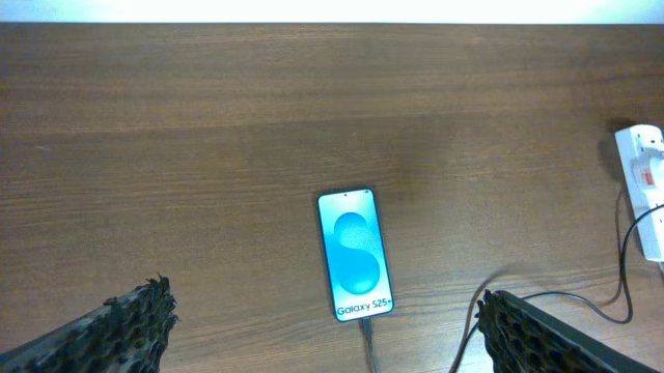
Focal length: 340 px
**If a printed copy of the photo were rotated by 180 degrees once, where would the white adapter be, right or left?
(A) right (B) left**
(B)

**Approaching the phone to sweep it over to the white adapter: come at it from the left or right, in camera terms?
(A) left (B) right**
(A)

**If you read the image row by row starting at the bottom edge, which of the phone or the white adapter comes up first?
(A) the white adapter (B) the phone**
(B)

